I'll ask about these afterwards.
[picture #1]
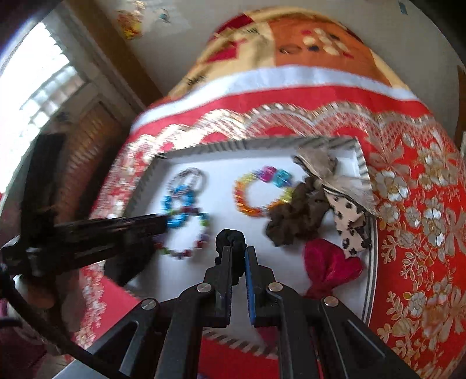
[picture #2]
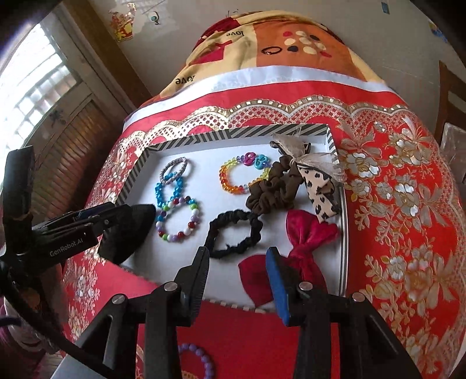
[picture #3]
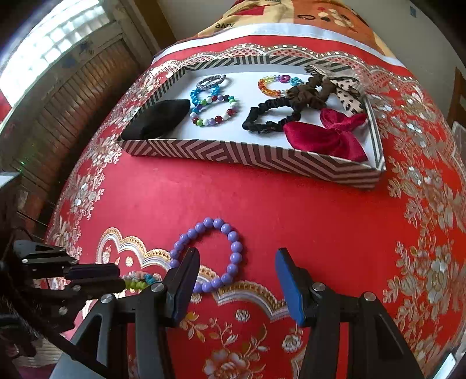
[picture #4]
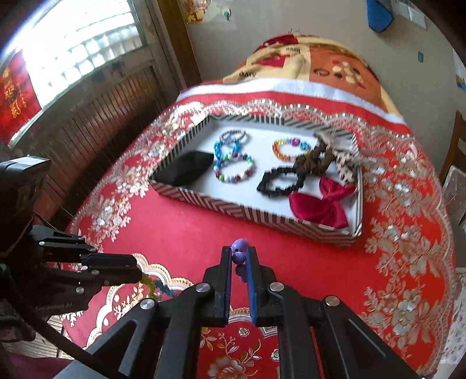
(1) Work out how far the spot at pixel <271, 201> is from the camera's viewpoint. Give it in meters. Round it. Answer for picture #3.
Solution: 0.16 meters.
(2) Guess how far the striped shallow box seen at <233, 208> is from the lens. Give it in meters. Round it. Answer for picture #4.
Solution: About 0.23 meters.
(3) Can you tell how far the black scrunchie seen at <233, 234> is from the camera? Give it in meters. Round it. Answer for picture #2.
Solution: Maybe 0.21 meters.
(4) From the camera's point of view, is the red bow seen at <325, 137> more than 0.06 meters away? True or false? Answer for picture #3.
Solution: True
